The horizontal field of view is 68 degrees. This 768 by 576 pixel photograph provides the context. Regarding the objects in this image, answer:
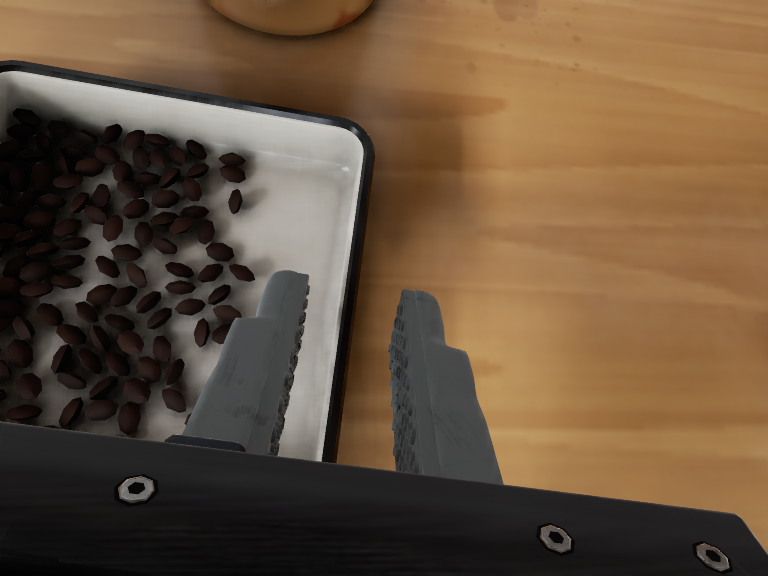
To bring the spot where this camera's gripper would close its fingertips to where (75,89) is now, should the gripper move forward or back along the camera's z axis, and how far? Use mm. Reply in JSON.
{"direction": "forward", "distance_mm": 31}

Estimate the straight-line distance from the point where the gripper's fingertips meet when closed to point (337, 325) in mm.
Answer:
10

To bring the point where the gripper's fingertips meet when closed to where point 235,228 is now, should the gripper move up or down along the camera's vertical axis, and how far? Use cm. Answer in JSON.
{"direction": "up", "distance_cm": 2.8}

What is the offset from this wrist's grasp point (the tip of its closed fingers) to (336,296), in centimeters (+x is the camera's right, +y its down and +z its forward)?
(-0.7, -0.4, 3.2)

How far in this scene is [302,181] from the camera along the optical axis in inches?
8.47

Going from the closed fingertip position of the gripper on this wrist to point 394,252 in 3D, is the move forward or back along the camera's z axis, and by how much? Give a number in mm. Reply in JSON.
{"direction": "forward", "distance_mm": 49}

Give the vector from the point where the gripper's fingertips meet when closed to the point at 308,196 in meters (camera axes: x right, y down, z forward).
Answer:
(-0.019, -0.041, 0.050)

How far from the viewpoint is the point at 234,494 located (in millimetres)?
68

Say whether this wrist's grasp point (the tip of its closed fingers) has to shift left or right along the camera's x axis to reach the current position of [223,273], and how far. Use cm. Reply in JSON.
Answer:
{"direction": "left", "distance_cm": 4.5}

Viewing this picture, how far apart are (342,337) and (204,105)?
0.10 m

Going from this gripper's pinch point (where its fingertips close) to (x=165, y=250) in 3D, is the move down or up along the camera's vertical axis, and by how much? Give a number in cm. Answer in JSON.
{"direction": "up", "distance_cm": 1.9}

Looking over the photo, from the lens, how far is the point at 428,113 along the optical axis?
24.1 centimetres

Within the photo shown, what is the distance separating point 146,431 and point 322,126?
0.11 m

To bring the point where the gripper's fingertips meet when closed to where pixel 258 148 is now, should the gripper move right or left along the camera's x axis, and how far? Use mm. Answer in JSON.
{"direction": "left", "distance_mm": 37}

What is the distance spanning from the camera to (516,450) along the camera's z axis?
189 mm

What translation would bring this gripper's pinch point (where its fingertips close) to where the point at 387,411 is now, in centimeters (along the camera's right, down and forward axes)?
(1.1, 3.4, 2.5)

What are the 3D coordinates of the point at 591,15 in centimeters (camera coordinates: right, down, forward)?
(10.1, -13.3, 28.1)

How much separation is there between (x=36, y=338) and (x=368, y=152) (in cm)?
12.1

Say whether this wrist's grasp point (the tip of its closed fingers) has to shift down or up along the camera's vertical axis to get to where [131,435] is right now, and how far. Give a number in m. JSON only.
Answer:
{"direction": "down", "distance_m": 0.037}

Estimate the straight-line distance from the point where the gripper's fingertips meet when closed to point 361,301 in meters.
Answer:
0.04
